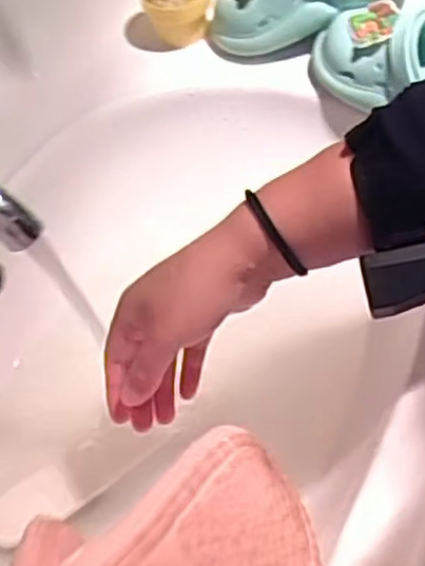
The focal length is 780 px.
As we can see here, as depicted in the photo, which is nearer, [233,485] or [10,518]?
[233,485]

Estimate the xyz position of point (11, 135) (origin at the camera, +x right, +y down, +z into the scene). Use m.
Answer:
(-0.156, -0.116, 0.625)

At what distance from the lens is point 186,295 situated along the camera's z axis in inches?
17.06

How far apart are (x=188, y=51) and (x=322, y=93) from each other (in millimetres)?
135

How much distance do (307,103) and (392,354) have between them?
0.23 m

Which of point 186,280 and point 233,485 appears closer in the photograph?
point 233,485

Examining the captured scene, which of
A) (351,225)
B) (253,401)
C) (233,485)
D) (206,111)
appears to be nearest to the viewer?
(233,485)

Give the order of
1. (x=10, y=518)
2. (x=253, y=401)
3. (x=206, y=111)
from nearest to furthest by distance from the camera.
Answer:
(x=10, y=518) → (x=253, y=401) → (x=206, y=111)

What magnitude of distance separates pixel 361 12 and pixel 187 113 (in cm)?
17.1

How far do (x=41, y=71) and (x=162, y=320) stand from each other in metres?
0.30

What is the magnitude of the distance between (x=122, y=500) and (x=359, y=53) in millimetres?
381

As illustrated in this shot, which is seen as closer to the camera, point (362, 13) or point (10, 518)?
point (10, 518)

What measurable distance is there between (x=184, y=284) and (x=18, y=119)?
26.6 cm

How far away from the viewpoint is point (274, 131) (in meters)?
0.68

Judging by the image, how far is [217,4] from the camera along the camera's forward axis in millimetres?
675

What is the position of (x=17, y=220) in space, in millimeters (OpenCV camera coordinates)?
(-104, -34, 436)

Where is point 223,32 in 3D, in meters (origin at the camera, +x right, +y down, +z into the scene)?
(0.009, -0.224, 0.684)

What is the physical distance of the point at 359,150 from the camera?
1.348 ft

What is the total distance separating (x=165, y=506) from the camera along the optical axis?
300mm

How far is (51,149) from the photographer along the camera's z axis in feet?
2.04

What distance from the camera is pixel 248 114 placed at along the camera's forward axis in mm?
677

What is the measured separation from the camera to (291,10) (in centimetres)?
64.6

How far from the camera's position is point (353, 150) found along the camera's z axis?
0.41m
